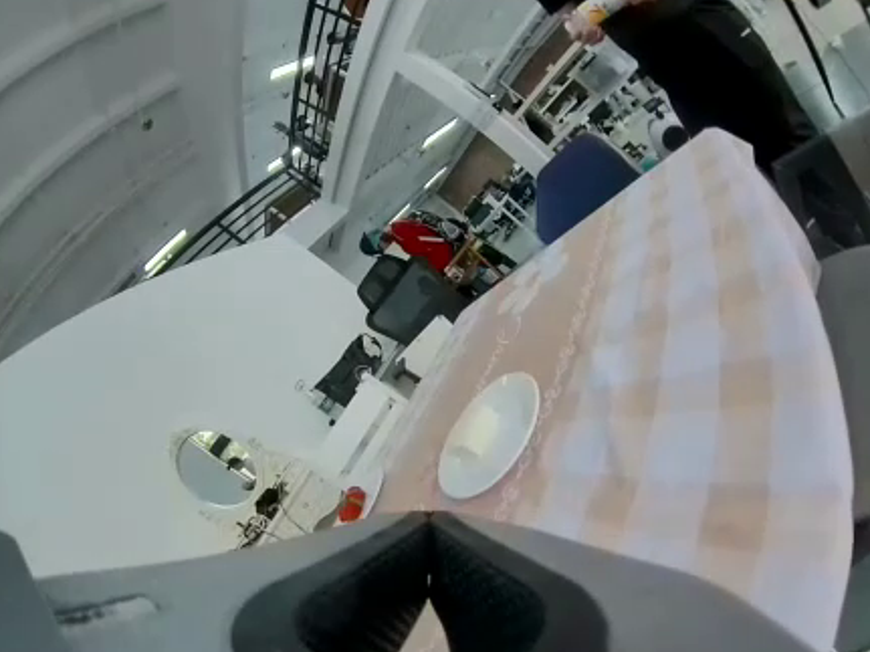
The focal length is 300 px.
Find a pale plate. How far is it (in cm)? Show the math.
Location: (489, 435)
Endpoints: (447, 493), (531, 380)
Span in the image = sqrt((531 - 447)^2 + (493 - 380)^2) = 141 px
Real span: about 14.7 cm
Distance = focal length * real span / span in the image = 300 * 14.7 / 141 = 31.3 cm
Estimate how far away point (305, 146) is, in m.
3.539
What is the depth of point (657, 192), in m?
0.298
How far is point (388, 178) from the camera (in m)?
4.116
